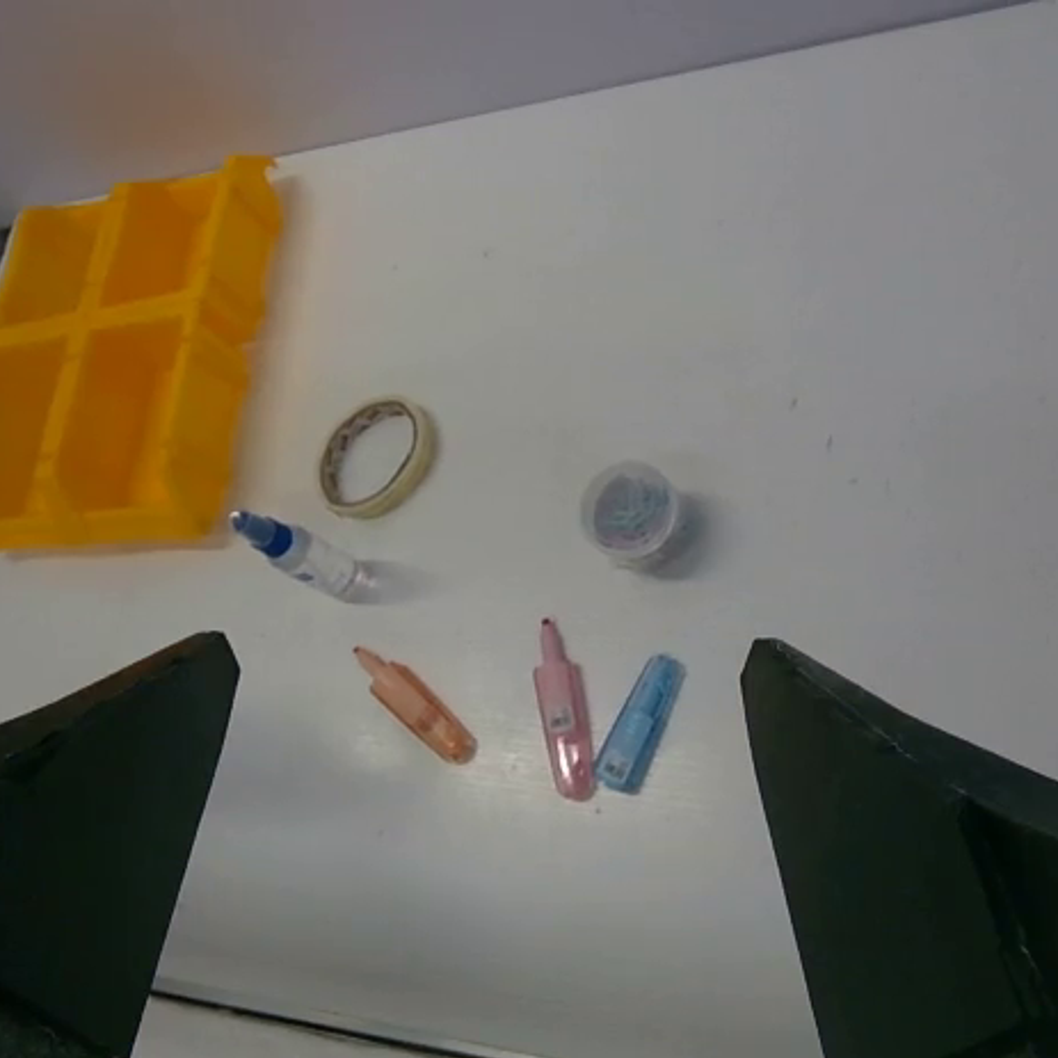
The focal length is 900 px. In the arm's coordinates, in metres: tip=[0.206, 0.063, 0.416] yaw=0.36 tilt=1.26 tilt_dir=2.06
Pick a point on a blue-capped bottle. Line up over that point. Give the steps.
Blue-capped bottle: pixel (298, 554)
Spot straight below the gripper: (774, 819)
Error right in the image: about -0.270 m
Error up in the image: about 0.162 m
Image right, in the arm's axes = (cos(yaw), sin(yaw)) = (cos(0.36), sin(0.36)) = (0.936, 0.352)
Image up, in the arm's axes = (-sin(yaw), cos(yaw)) = (-0.352, 0.936)
Move = error right * image right + error up * image up = -0.270 * (0.936, 0.352) + 0.162 * (-0.352, 0.936) = (-0.310, 0.057) m
New position = tip + move = (0.206, 0.063) + (-0.310, 0.057) = (-0.104, 0.120) m
Length of the move = sqrt((-0.310)^2 + 0.057^2) = 0.315 m
Lined up to begin with (within 0.02 m)? 0.315 >= 0.02, so no
